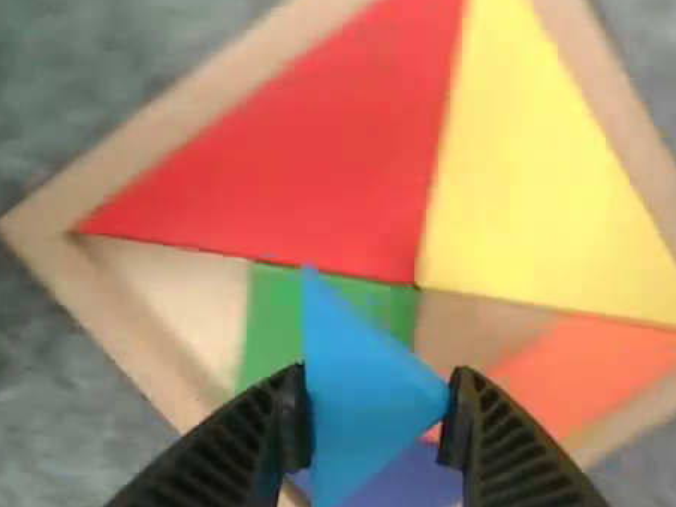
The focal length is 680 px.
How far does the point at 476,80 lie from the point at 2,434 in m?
0.131

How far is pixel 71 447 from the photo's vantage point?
0.160m

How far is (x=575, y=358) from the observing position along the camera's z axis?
5.82 inches

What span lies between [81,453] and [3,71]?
0.284 ft

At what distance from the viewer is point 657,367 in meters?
0.150

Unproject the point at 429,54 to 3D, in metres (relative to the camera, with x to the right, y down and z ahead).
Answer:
(0.018, -0.038, 0.130)

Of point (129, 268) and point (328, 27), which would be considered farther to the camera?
point (129, 268)

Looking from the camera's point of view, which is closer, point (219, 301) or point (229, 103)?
point (229, 103)

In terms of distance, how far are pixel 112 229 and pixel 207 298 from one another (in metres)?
0.026

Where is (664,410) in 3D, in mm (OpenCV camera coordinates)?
(75, 36, 153)

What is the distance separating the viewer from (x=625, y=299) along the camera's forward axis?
0.473ft

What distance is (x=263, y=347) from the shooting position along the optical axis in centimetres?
15.2

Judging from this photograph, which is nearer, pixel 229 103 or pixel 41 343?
pixel 229 103

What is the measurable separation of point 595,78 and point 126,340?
10.9 centimetres

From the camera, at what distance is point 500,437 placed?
0.103 metres

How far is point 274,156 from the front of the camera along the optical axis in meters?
0.134

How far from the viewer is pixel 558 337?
0.480 ft

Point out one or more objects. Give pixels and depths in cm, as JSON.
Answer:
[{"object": "red triangle", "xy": [323, 147], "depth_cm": 13.4}]
